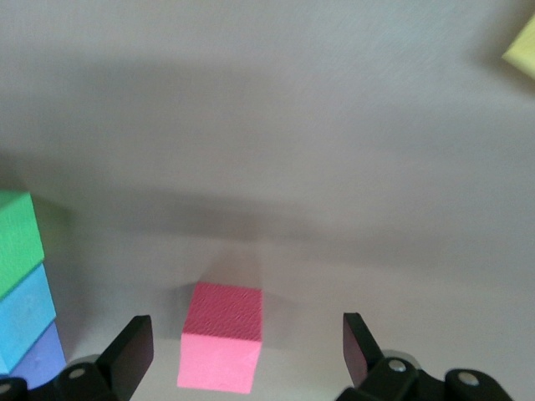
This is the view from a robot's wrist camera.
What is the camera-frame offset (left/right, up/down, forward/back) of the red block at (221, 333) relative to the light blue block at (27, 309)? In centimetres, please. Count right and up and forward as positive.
[16.1, -0.9, -2.4]
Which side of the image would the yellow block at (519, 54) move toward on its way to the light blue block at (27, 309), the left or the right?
left
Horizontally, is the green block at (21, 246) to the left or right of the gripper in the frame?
left
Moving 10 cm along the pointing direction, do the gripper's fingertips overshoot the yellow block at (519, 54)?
yes
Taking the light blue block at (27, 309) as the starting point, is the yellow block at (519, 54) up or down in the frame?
up
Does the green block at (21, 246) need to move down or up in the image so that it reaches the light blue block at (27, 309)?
down
